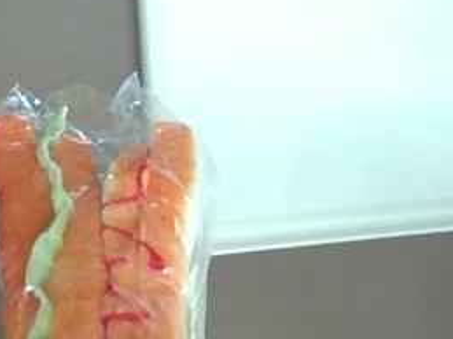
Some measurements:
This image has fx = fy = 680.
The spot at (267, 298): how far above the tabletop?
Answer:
0.0 centimetres
